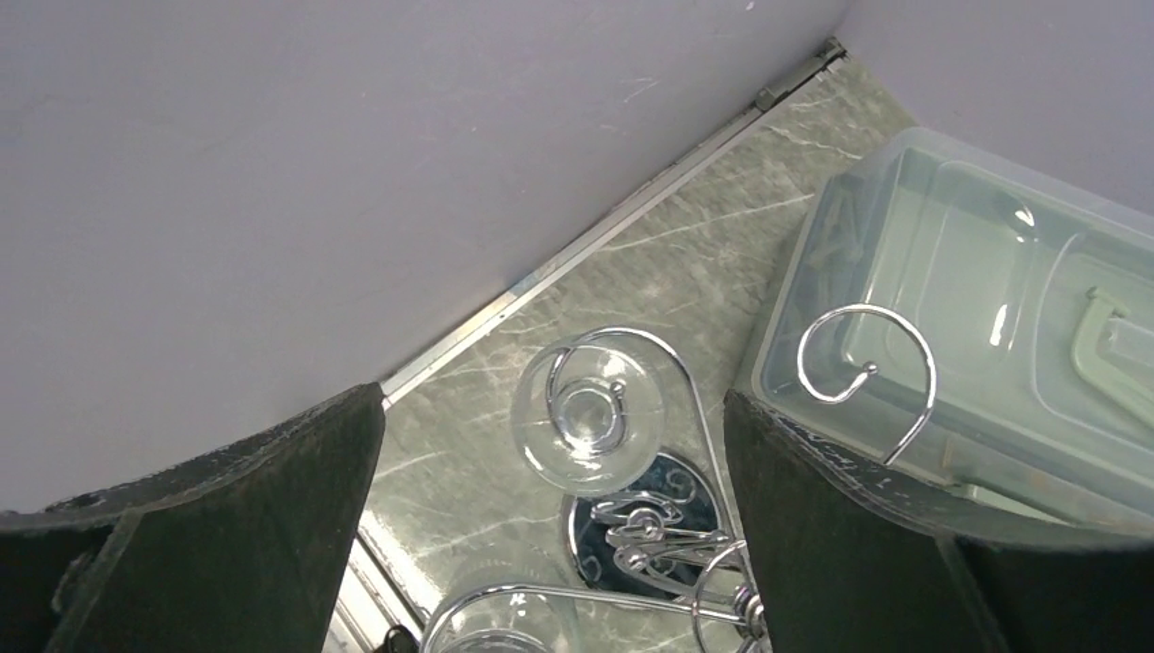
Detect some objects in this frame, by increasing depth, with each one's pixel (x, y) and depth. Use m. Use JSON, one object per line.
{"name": "clear plastic container", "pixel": [1030, 294], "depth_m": 0.370}
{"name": "metal glass holder", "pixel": [668, 565], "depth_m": 0.514}

